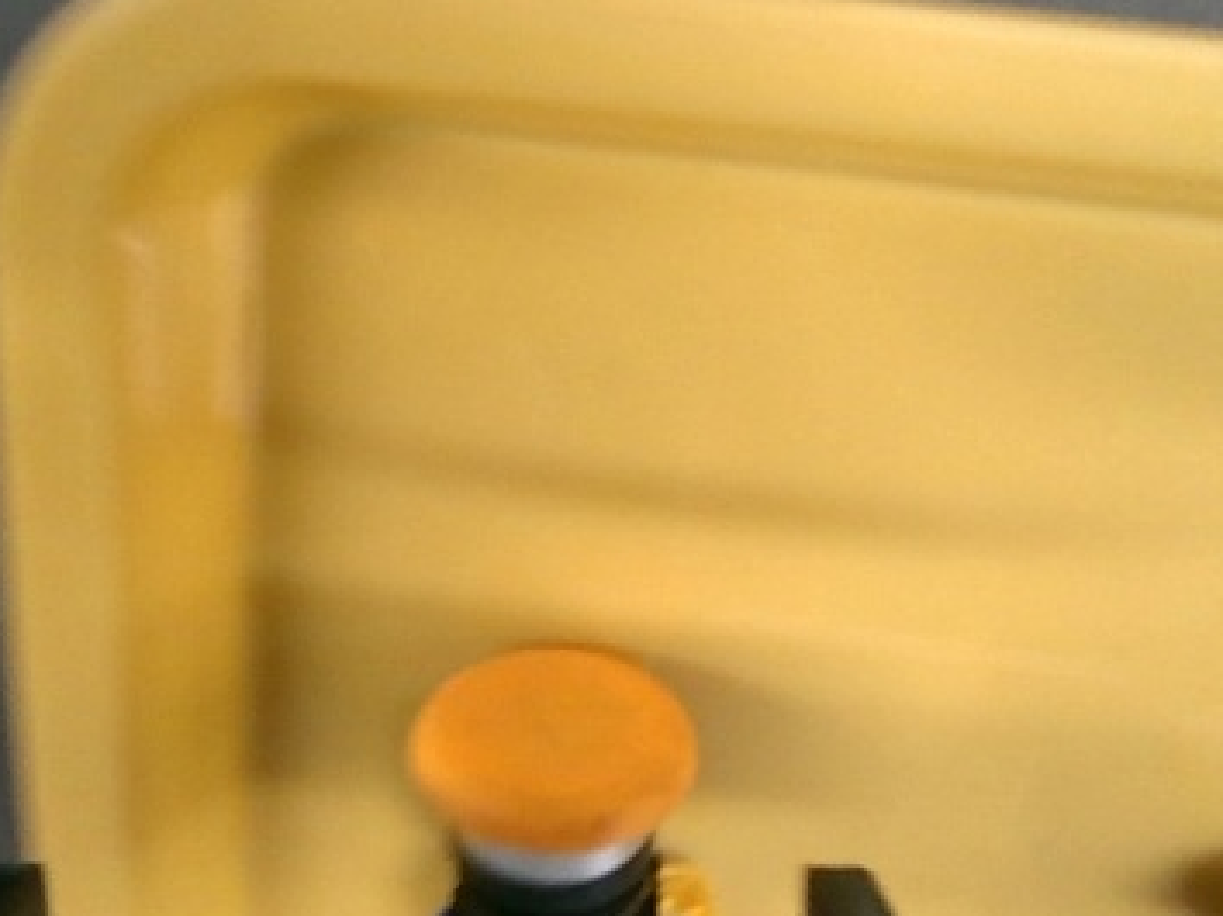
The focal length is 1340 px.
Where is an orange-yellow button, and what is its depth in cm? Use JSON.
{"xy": [540, 751], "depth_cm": 18.4}
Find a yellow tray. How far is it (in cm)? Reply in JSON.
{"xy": [1055, 416], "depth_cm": 18.1}
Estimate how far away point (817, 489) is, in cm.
18.9
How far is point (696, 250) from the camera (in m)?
0.18
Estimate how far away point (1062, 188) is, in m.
0.17
